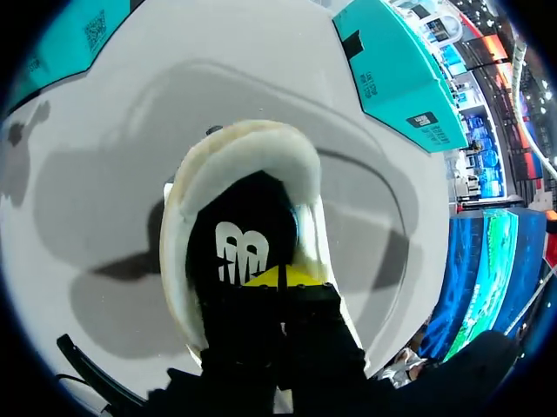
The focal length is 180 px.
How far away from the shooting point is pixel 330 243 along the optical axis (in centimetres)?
20.3

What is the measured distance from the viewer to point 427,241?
0.366 meters

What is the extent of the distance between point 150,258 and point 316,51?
34.9 centimetres

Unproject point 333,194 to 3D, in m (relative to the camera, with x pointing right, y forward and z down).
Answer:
(0.059, 0.210, -0.007)

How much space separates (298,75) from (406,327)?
62.1 cm

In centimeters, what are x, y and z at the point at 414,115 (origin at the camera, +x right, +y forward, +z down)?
(22.7, 23.3, -14.5)

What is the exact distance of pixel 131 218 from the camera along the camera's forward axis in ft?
0.374

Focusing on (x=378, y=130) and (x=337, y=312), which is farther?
(x=378, y=130)

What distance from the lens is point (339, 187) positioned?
0.707 feet

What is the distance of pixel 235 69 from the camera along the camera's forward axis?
0.533 ft

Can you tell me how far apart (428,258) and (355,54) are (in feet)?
1.723

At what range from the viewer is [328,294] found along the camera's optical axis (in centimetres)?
7.6

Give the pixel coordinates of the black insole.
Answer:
(244, 234)

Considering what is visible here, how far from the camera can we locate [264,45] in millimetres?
181

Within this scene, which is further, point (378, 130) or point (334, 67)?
point (378, 130)

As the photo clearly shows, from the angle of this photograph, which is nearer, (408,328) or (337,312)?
(337,312)

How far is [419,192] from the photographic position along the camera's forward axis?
0.339 metres

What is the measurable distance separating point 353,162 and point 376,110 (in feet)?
0.356
